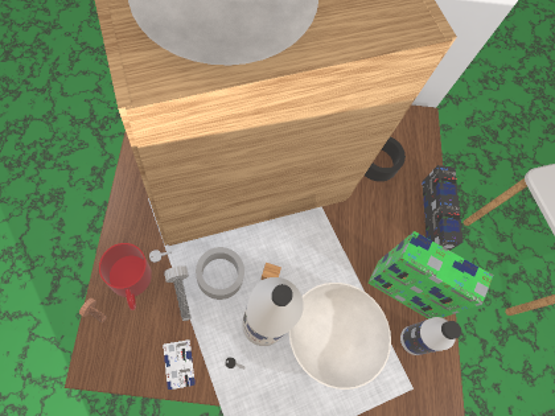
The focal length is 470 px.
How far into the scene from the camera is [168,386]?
915 mm

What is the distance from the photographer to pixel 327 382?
0.908 meters

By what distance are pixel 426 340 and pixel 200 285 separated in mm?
440

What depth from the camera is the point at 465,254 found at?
2011 millimetres

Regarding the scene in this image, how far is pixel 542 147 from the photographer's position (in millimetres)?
2255

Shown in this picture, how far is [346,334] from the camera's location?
0.992 meters

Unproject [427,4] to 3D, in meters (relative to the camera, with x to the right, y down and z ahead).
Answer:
(0.198, -0.271, 0.630)

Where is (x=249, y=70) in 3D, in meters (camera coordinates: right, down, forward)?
(-0.035, -0.167, 0.558)

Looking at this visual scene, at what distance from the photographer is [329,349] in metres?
0.977

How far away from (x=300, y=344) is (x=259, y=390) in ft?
0.393

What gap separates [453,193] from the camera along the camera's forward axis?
104.9 centimetres

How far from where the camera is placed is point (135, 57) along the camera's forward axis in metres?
0.546

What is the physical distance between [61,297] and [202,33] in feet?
4.898

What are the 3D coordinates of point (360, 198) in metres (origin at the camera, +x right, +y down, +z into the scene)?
(0.191, -0.023, 1.115)

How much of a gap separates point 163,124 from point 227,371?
56.7 cm

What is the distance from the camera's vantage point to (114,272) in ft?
3.203
